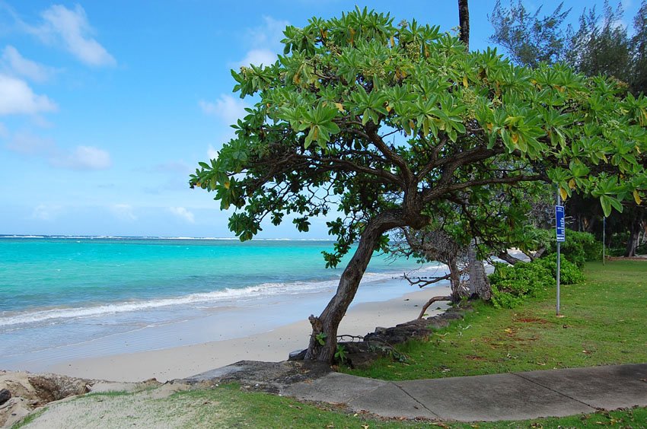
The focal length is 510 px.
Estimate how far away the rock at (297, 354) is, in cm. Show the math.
Edges: (288, 356), (306, 353)
Actual size: about 25.2 cm
Size in the image = sqrt((306 - 288)^2 + (356 - 353)^2) = 18 px
Distance from the camera = focal length * actual size / size in the image = 510 * 25.2 / 18 = 714.0 cm
